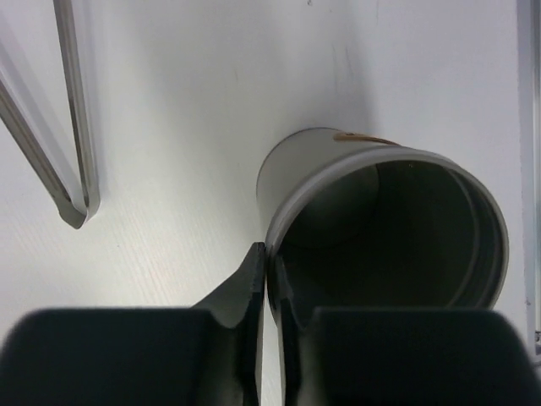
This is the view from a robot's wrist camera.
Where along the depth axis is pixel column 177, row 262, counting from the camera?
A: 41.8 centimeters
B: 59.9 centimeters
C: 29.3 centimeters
C

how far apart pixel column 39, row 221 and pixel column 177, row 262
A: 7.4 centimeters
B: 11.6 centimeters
B

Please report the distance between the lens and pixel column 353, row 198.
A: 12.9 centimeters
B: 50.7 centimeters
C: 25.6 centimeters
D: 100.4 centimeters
C

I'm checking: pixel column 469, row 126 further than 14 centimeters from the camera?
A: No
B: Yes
B

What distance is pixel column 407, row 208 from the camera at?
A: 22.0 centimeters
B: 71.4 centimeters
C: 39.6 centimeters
A

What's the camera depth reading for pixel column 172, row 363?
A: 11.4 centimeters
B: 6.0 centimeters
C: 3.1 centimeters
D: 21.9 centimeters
C

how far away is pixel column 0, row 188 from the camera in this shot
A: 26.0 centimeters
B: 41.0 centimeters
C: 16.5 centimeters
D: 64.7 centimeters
A

